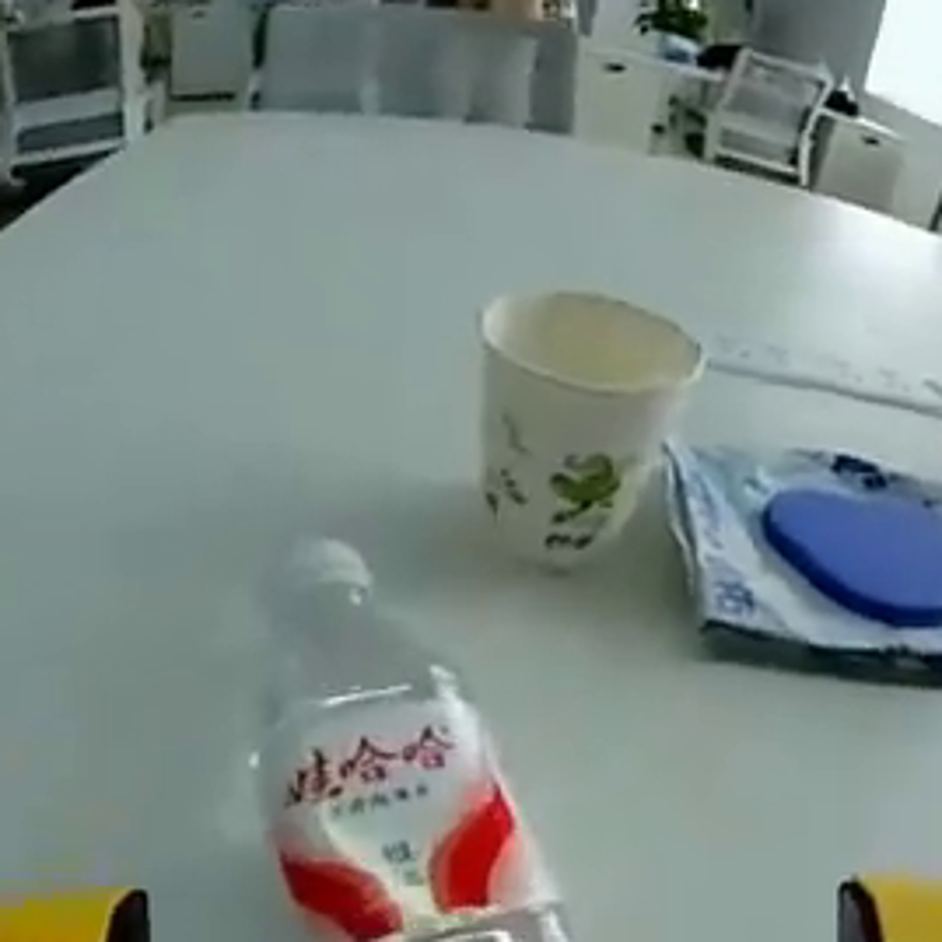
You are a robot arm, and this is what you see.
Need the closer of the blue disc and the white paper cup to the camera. The white paper cup.
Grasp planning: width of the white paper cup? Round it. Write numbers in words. Two inches.
